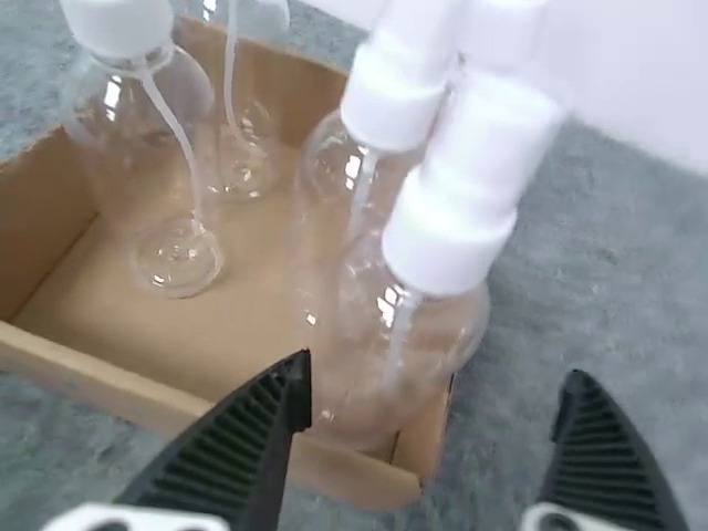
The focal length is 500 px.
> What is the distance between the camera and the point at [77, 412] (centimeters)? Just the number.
17.7
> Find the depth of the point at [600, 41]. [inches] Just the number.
11.1
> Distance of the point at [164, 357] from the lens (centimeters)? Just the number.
19.2
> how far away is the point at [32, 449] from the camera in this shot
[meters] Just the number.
0.169
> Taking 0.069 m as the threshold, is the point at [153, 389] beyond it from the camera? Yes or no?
yes
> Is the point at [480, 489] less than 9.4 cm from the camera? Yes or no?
no
